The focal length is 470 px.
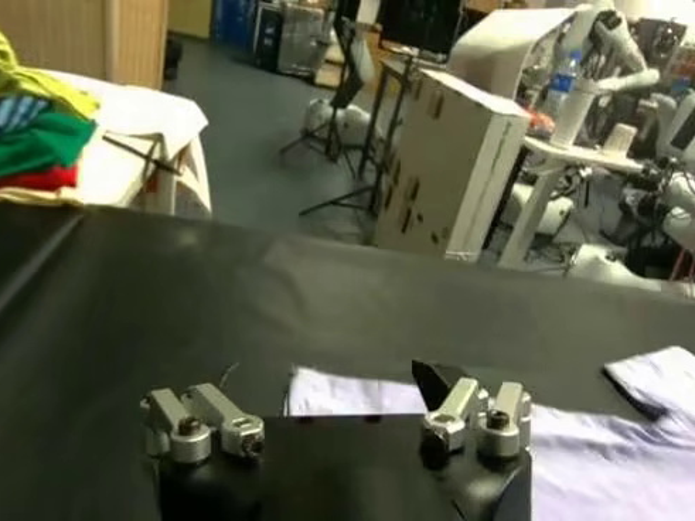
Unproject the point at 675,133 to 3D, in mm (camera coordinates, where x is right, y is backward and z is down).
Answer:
(1272, -1900, -491)

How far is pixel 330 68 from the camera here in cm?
543.8

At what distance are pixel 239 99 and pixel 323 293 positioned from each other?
13.683 ft

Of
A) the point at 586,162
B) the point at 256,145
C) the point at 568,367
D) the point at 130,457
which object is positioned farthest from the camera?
the point at 256,145

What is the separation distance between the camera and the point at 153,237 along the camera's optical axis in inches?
19.41

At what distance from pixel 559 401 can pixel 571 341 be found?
10.6cm

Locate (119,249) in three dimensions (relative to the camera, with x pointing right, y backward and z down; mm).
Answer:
(-235, -461, -11)

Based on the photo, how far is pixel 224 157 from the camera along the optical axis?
9.708ft

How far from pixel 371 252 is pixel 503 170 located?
87.2 cm

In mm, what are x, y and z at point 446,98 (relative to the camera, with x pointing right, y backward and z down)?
(310, -1499, -512)

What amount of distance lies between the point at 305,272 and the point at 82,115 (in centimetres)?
37.4

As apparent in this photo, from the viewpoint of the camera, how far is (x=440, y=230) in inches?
58.01

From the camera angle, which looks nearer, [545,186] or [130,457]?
[130,457]

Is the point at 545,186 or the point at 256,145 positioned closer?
the point at 545,186

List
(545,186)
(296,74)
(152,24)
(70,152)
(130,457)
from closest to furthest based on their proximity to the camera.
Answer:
(130,457)
(70,152)
(545,186)
(152,24)
(296,74)

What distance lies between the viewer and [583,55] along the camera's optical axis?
8.695 ft

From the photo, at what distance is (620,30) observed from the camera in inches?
96.97

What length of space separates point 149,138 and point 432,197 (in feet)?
3.31

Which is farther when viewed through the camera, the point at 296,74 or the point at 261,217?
the point at 296,74

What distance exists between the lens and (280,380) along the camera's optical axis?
1.202 feet

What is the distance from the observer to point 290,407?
346 millimetres

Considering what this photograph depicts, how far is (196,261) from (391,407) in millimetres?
249

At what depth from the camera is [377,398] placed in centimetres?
37.5
